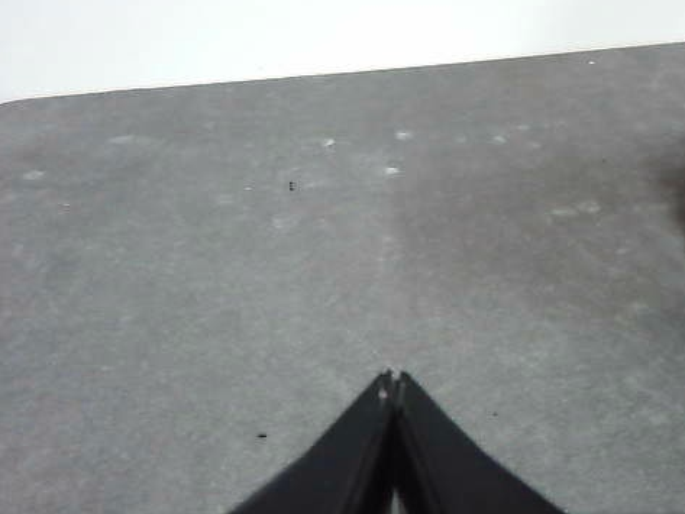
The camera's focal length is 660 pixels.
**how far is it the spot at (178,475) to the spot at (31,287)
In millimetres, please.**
Around 189 mm

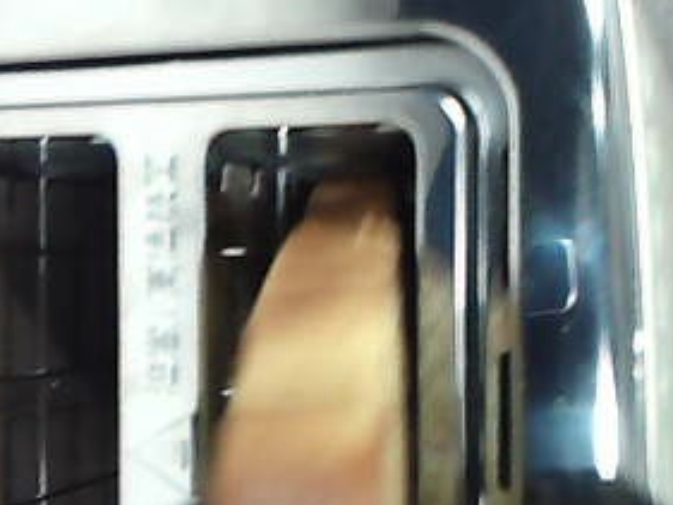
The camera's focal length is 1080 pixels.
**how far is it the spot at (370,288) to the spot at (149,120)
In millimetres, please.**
Around 66 mm

